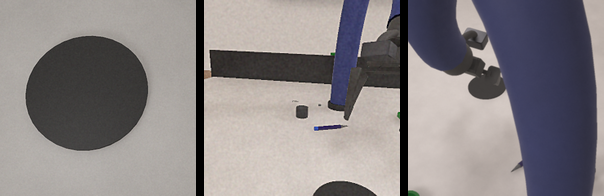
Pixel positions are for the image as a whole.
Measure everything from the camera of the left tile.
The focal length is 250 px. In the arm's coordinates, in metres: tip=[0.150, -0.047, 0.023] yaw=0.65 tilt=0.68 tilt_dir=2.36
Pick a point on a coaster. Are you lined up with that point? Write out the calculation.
Coaster: pixel (86, 92)
Where the gripper would land, going straight down: (113, 184)
Gap right in the image ≈ -0.022 m
Gap up in the image ≈ 0.074 m
Image right, in the arm's axes = (cos(yaw), sin(yaw)) = (cos(0.65), sin(0.65)) = (0.796, 0.605)
Image up, in the arm's axes = (-sin(yaw), cos(yaw)) = (-0.605, 0.796)
Move = gap right × image right + gap up × image up = -0.022 × (0.796, 0.605) + 0.074 × (-0.605, 0.796) = (-0.062, 0.046) m
Target = tip + move = (0.150, -0.047) + (-0.062, 0.046) = (0.088, -0.001) m
Length of the move = √((-0.062)² + 0.046²) = 0.077 m
Lined up (within 0.02 m)? 0.077 ≥ 0.02, so no
